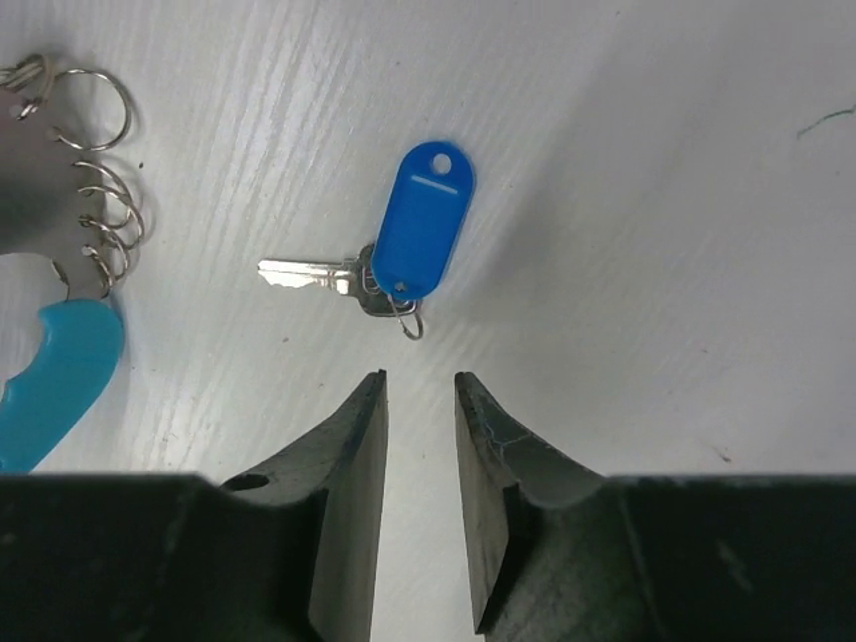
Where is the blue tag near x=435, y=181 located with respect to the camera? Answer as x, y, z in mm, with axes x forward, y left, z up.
[151, -2, 41]
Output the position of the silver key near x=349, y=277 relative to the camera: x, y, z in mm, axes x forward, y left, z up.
[168, 25, 15]
